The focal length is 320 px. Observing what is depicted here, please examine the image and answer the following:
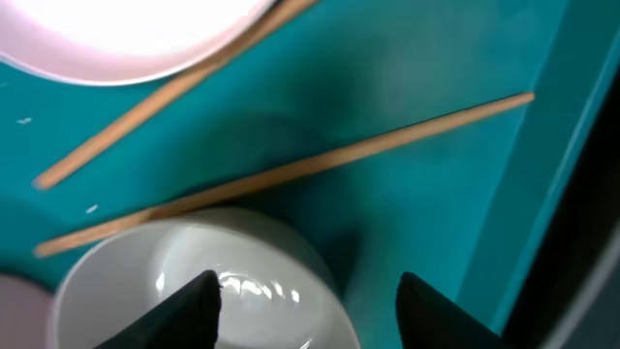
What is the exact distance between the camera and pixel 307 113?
140 mm

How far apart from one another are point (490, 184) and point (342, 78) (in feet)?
0.263

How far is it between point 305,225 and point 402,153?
0.056 metres

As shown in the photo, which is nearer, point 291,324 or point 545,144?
point 545,144

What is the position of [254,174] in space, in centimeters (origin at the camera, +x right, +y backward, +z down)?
(-2.5, -14.9, 0.1)

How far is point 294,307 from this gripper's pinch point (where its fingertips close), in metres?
0.070

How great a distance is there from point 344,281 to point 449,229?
5.6 cm

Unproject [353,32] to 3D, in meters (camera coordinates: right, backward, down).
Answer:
(0.019, -0.131, -0.059)

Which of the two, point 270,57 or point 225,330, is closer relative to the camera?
point 270,57

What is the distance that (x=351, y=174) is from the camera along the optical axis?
144mm

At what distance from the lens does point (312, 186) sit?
0.483ft

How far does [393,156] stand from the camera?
140mm

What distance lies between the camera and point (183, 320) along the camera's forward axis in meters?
0.069

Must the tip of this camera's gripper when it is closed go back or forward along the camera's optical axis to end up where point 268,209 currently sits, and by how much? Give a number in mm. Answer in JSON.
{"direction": "forward", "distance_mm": 58}

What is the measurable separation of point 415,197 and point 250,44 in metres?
0.100

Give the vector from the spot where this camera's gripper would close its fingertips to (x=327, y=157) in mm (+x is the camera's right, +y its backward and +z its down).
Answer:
(10, -48, -42)

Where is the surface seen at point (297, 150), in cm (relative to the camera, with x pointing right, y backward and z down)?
(-0.4, -14.4, -1.0)

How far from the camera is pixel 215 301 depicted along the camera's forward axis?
93mm

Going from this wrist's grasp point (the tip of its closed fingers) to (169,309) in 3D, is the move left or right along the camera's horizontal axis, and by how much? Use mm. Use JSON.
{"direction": "left", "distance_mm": 30}

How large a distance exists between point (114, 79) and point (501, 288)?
185 millimetres

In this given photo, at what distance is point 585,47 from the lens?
0.115m

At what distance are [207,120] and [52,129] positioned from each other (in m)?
0.083

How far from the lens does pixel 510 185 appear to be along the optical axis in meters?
0.133

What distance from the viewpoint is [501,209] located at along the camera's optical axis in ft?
0.446

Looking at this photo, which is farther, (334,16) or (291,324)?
(291,324)
